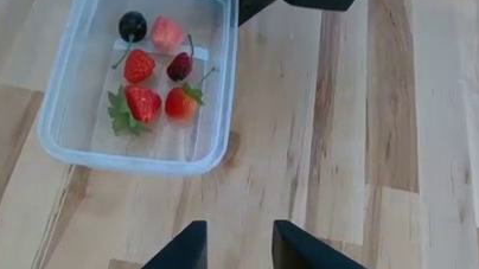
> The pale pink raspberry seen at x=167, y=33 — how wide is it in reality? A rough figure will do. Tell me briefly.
Just about 3cm.
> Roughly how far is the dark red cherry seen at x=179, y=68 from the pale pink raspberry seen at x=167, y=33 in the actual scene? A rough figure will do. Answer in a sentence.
It's about 4cm.
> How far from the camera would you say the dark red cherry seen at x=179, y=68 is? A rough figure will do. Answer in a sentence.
It's about 31cm away.
